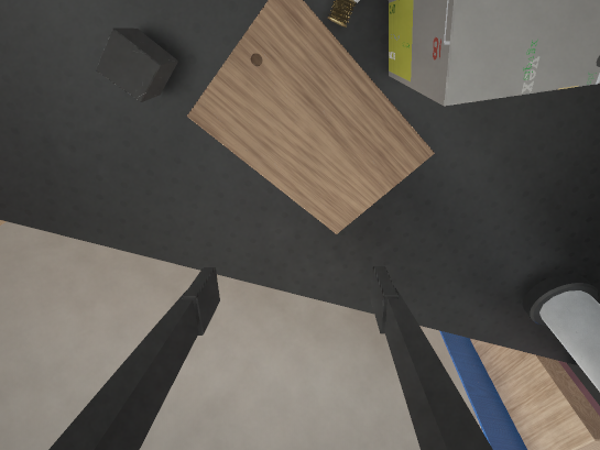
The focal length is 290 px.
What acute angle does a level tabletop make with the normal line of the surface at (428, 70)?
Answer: roughly 0°
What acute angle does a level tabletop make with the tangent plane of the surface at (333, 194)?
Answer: roughly 0°
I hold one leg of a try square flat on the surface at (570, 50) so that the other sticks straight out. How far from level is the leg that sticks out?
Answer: roughly 90°
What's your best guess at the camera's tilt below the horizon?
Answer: roughly 55°
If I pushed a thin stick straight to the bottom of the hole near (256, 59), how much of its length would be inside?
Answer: roughly 0.007 meters
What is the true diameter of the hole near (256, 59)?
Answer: roughly 0.010 meters
